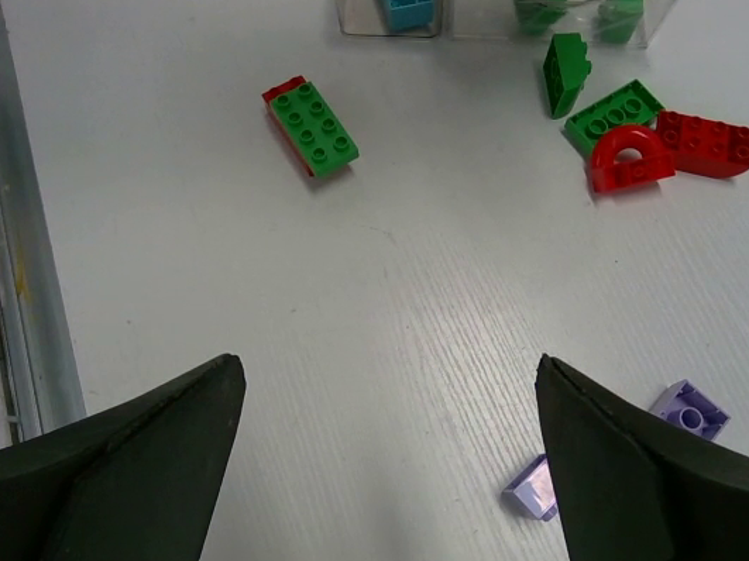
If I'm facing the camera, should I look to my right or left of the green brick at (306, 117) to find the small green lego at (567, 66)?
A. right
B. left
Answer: B.
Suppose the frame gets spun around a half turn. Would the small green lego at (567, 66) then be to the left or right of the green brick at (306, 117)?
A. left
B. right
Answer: A.
